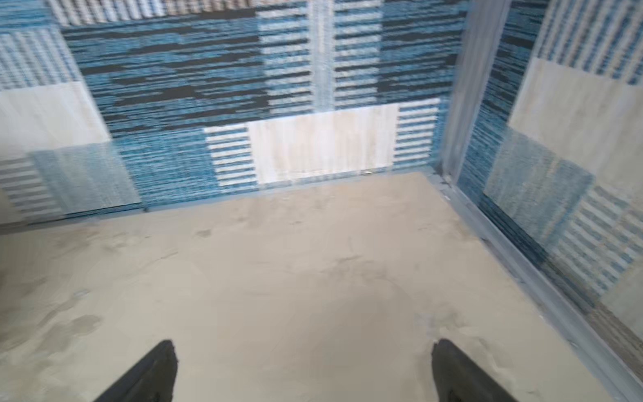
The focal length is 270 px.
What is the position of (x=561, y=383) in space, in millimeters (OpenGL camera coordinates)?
(208, -149, -253)

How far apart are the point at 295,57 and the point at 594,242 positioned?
16.32 inches

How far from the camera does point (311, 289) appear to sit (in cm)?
32.4

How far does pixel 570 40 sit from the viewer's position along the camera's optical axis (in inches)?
12.04

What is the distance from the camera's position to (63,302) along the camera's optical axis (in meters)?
0.316

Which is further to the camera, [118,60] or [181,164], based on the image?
[181,164]

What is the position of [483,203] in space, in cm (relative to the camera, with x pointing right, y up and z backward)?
(26.3, -0.3, -47.0)

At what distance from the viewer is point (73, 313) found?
305mm

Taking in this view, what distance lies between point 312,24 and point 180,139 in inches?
10.25

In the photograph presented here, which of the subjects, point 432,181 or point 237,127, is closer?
point 237,127

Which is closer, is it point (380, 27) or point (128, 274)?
point (128, 274)

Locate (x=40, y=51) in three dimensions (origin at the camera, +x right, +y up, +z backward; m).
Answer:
(-0.368, 0.182, -0.336)

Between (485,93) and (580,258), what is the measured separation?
24.3 cm

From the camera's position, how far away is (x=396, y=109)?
0.475 m

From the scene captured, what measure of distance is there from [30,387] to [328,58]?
1.628 feet

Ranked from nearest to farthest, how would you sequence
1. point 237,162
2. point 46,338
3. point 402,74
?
point 46,338, point 402,74, point 237,162

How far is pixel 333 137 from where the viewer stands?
1.585ft

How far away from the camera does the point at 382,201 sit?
447 millimetres

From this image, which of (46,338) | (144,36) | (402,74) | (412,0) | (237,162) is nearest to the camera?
(46,338)

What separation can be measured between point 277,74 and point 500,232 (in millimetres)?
396

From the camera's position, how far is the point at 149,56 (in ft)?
1.200

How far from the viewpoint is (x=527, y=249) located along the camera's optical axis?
0.401m

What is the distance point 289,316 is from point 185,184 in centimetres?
31.0
